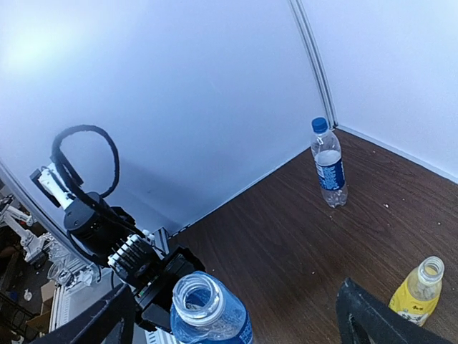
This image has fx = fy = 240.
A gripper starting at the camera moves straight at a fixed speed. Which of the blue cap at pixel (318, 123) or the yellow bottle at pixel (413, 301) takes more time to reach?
the blue cap
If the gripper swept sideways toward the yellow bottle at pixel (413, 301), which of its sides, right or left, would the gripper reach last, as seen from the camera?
right
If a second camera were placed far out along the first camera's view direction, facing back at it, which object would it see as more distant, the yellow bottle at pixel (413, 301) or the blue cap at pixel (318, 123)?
the yellow bottle
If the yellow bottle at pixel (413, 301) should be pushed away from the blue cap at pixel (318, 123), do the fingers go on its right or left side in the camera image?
left
